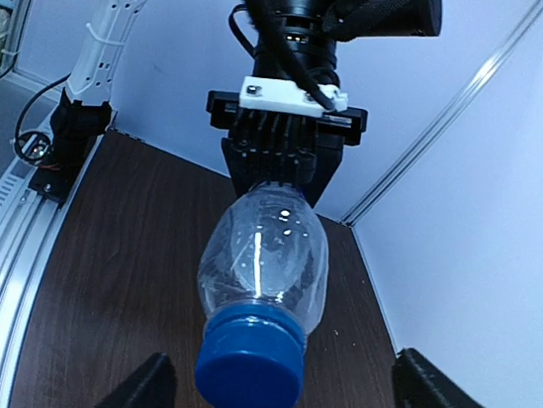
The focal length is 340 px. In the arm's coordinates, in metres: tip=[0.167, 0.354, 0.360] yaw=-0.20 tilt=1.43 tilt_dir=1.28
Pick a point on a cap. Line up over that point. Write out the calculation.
Cap: pixel (249, 369)
Where the gripper would land: (285, 371)
Gap right in the image ~ -0.015 m
Gap up in the image ~ -0.006 m
Image right, in the arm's axes = (cos(yaw), sin(yaw)) = (cos(-0.20), sin(-0.20)) = (0.980, -0.199)
Image up, in the arm's axes = (-sin(yaw), cos(yaw)) = (0.199, 0.980)
Move = gap right * image right + gap up * image up = -0.015 * (0.980, -0.199) + (-0.006) * (0.199, 0.980) = (-0.016, -0.003) m
Goal = tip + move = (0.167, 0.354) + (-0.016, -0.003) = (0.151, 0.351) m
Distance to move = sqrt((-0.016)**2 + (-0.003)**2) = 0.016 m
Already lined up (within 0.02 m)? 0.016 < 0.02, so yes
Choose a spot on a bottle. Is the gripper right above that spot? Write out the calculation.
Bottle: pixel (262, 275)
Where the gripper would land: (285, 371)
Gap right in the image ~ -0.013 m
Gap up in the image ~ 0.029 m
Image right, in the arm's axes = (cos(yaw), sin(yaw)) = (cos(-0.20), sin(-0.20)) = (0.980, -0.199)
Image up, in the arm's axes = (-sin(yaw), cos(yaw)) = (0.199, 0.980)
Move = gap right * image right + gap up * image up = -0.013 * (0.980, -0.199) + 0.029 * (0.199, 0.980) = (-0.007, 0.031) m
Goal = tip + move = (0.167, 0.354) + (-0.007, 0.031) = (0.160, 0.385) m
Distance to move = sqrt((-0.007)**2 + 0.031**2) = 0.032 m
Lined up (within 0.02 m)? 0.032 >= 0.02, so no
